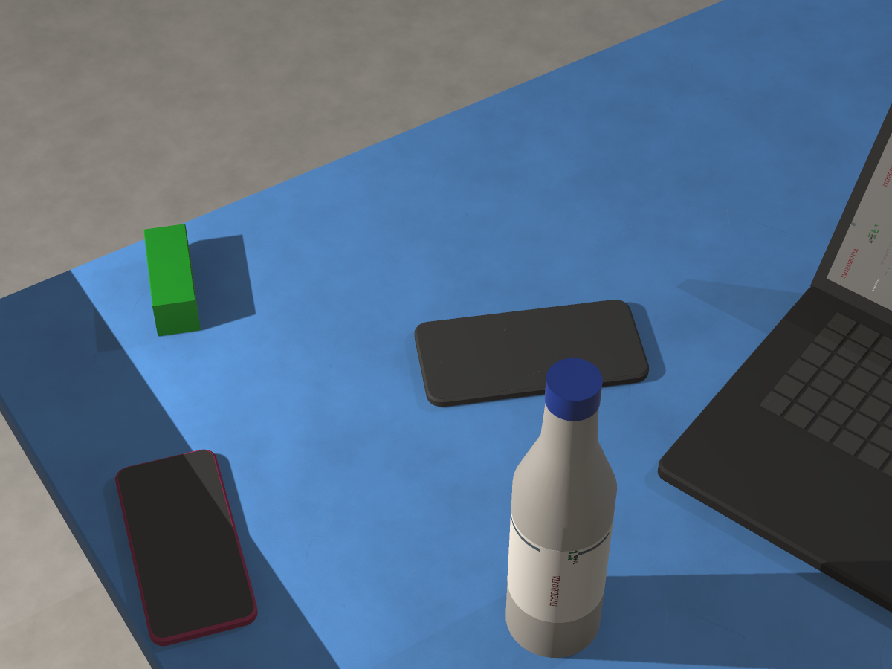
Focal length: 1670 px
Give me the range from the camera to the phone at x=525, y=351. I need it in centimeters. Round it. Format: JSON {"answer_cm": 120}
Give me the range from the camera to the block at x=171, y=280. I need it in centimeters. Round it. Format: JSON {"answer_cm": 121}
Give me the range from the camera to the spot at x=317, y=15. I need it in centimeters. Round it. Format: JSON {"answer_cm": 287}
Give me the range from the camera to the bottle at x=561, y=520. I need it in centimeters. Round it. Format: JSON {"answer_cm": 94}
Give me the range from the camera to the spot at x=850, y=530. I need it in centimeters. Round it. Format: JSON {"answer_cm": 109}
Give me the range from the camera to the spot at x=209, y=569. I need it in centimeters. Round it. Format: JSON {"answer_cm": 107}
Which one's further back, the spot at x=667, y=468 or the spot at x=50, y=6? Format: JSON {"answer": "spot at x=50, y=6"}
